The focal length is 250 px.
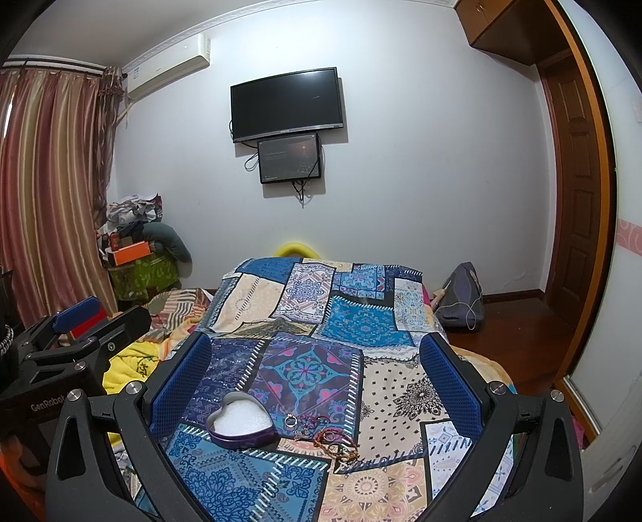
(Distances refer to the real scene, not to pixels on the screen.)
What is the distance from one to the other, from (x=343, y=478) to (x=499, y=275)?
1939mm

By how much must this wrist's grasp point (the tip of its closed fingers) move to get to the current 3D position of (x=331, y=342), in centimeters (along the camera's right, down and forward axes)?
(4.2, 14.0, 42.7)

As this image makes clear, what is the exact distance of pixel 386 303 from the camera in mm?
826

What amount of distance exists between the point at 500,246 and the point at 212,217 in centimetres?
218.4

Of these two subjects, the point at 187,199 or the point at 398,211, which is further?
the point at 187,199

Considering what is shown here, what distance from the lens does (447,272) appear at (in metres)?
1.60

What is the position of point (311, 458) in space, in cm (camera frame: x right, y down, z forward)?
(-0.2, 26.7, 26.8)

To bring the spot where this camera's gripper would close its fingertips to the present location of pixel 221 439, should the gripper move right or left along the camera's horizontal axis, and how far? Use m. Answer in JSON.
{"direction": "left", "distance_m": 0.129}

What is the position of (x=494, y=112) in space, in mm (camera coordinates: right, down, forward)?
(1303, -1102, 1164)

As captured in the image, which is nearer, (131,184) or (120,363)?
(120,363)

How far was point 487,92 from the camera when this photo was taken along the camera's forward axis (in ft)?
3.67

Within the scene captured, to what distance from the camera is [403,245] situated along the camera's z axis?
5.222ft

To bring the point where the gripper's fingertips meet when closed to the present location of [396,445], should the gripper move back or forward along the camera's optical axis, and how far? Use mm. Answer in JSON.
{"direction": "forward", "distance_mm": 122}

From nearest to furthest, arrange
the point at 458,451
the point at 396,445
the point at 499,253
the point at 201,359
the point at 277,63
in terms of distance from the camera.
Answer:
the point at 201,359 → the point at 458,451 → the point at 396,445 → the point at 277,63 → the point at 499,253

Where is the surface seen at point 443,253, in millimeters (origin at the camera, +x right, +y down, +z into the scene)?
(907, -86, 1562)

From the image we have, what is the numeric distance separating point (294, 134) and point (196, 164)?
0.78 m

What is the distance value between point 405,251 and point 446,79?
1.31 metres

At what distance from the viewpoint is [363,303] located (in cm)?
83.0

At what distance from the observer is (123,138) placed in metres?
1.60

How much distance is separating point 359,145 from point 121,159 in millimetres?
2133

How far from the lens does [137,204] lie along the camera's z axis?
58.04 inches

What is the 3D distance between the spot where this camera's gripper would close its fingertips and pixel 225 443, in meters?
0.28

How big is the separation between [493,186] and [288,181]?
1.45 meters

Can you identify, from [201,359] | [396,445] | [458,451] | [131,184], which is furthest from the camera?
[131,184]

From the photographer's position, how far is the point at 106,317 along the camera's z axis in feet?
3.31

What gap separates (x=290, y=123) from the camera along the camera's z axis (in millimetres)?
1363

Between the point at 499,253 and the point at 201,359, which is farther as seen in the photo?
the point at 499,253
